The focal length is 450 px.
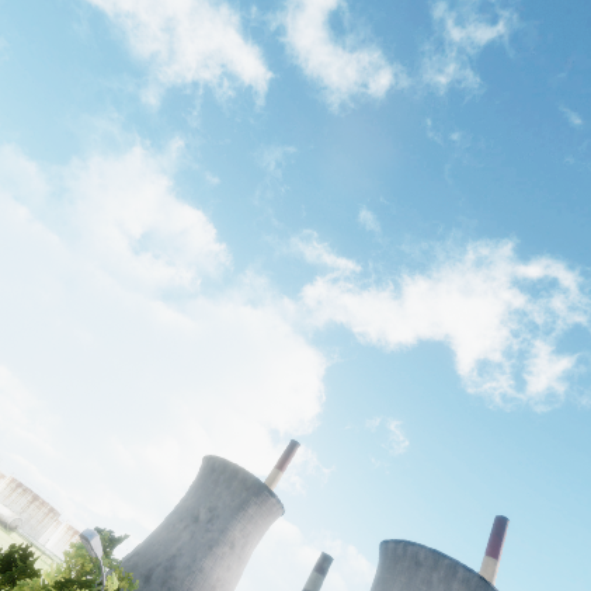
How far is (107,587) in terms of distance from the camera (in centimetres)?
1612

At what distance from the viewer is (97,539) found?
11622 mm

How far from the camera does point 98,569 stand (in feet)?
56.4

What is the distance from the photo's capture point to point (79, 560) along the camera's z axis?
54.0 feet

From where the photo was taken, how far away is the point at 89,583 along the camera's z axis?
606 inches

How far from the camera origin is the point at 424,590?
74.8 meters
